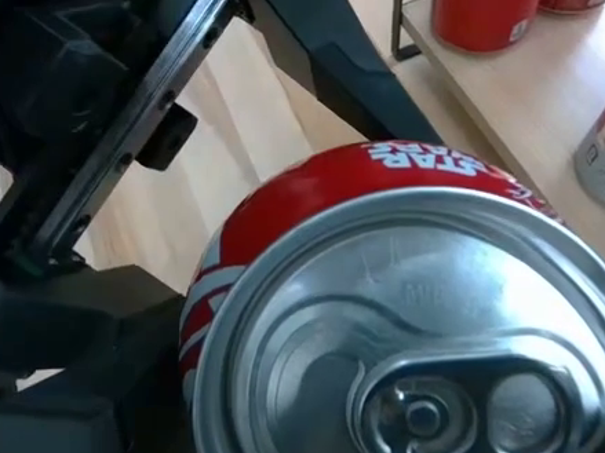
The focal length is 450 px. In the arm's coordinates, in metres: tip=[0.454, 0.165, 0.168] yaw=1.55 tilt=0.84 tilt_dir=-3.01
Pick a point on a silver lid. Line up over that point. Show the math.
Silver lid: pixel (426, 346)
Spot straight below the gripper: (372, 311)
Error right in the picture ≈ 0.010 m
Error up in the picture ≈ -0.021 m
Picture right, in the arm's axes = (cos(yaw), sin(yaw)) = (cos(1.55), sin(1.55)) = (0.021, 1.000)
Picture up, in the arm's axes = (-sin(yaw), cos(yaw)) = (-1.000, 0.021)
Move = error right × picture right + error up × picture up = 0.010 × (0.021, 1.000) + (-0.021) × (-1.000, 0.021) = (0.021, 0.010) m
Goal = tip + move = (0.454, 0.165) + (0.021, 0.010) = (0.475, 0.175) m
Length of the move = √(0.021² + 0.010²) = 0.023 m
Already lined up (within 0.02 m)? 0.023 ≥ 0.02, so no
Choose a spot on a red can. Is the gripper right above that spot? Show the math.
Red can: pixel (481, 17)
Spot straight below the gripper: (372, 311)
Error right in the picture ≈ 0.064 m
Error up in the picture ≈ 0.191 m
Picture right, in the arm's axes = (cos(yaw), sin(yaw)) = (cos(1.55), sin(1.55)) = (0.021, 1.000)
Picture up, in the arm's axes = (-sin(yaw), cos(yaw)) = (-1.000, 0.021)
Move = error right × picture right + error up × picture up = 0.064 × (0.021, 1.000) + 0.191 × (-1.000, 0.021) = (-0.190, 0.068) m
Goal = tip + move = (0.454, 0.165) + (-0.190, 0.068) = (0.264, 0.233) m
Length of the move = √((-0.190)² + 0.068²) = 0.202 m
Lined up (within 0.02 m)? 0.202 ≥ 0.02, so no
